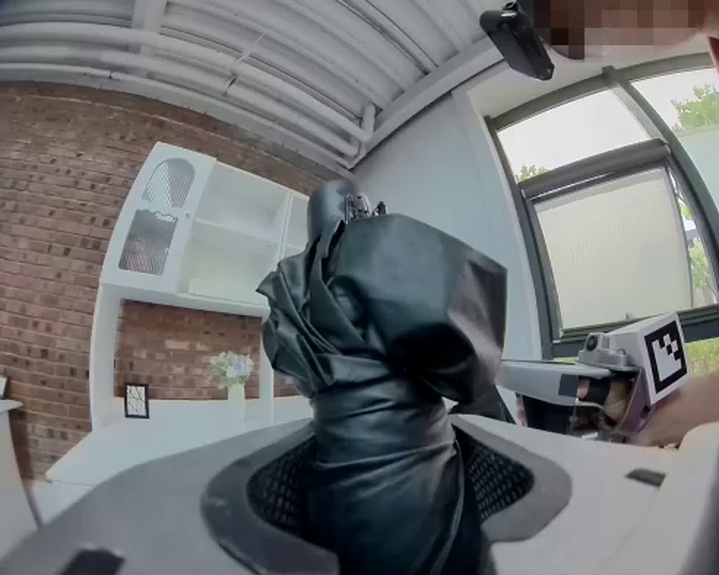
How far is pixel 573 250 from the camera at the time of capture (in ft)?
2.686

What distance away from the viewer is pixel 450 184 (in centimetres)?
113.0

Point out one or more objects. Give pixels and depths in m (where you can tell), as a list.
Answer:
- brick wall [32,229]
- umbrella [385,364]: 0.085 m

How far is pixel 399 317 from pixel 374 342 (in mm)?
14

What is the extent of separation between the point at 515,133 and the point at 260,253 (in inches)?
69.83

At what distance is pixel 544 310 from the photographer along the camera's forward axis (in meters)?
0.825

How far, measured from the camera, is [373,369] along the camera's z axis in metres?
0.084

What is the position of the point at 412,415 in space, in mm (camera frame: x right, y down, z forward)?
(21, 53, 80)

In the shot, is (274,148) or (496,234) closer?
(496,234)

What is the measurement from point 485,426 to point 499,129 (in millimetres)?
1874

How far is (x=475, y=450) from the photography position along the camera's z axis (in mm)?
74

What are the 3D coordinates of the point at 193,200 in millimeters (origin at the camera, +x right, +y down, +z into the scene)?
(-722, -387, 840)

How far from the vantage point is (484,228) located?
921 mm

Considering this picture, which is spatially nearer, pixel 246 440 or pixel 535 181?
pixel 246 440

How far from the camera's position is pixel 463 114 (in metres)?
1.150

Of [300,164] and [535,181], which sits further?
[300,164]

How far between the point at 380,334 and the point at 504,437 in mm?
69

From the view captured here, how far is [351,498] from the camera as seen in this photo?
0.069 m
